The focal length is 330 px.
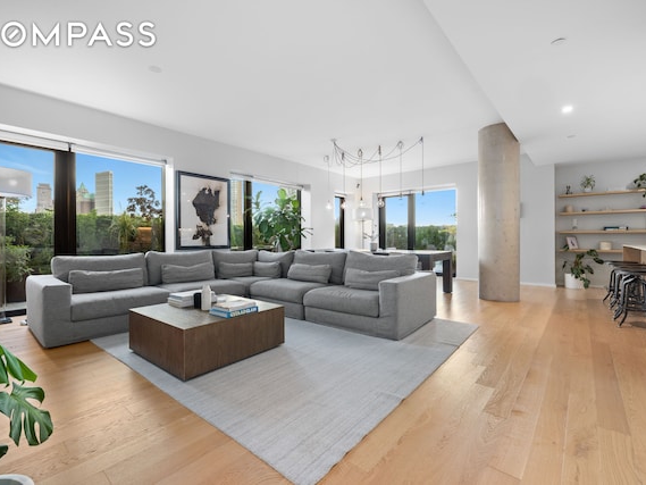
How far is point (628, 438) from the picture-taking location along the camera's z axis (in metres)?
1.74

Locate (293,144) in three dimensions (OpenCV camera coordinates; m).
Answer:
(-0.55, -1.81, 6.13)

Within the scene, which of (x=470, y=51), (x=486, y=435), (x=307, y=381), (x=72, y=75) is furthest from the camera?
(x=72, y=75)

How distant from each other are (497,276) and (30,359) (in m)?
5.74

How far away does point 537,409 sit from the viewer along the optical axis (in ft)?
6.60

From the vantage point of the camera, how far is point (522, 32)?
250 centimetres

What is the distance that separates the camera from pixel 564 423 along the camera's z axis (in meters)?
1.87

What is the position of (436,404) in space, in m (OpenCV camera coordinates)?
(0.69, 0.99, 2.05)

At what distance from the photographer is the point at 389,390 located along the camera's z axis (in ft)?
7.26

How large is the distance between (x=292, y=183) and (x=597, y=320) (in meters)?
5.76

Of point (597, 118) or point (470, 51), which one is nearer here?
point (470, 51)

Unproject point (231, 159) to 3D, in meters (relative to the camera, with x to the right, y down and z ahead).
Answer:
(-1.71, -1.54, 6.12)

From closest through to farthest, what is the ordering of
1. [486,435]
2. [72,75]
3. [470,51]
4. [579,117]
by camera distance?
[486,435], [470,51], [72,75], [579,117]

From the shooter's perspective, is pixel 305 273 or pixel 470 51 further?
pixel 305 273

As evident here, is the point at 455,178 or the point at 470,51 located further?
the point at 455,178

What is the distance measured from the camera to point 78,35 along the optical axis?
9.01 ft

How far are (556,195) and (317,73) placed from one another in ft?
19.8

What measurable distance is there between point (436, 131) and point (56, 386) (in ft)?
18.2

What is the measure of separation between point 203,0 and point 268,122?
2.56m

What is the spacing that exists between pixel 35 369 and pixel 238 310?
1601 mm

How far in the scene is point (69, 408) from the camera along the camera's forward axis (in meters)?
1.96

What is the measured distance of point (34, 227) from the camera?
4172mm

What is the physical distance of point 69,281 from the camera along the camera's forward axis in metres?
3.47
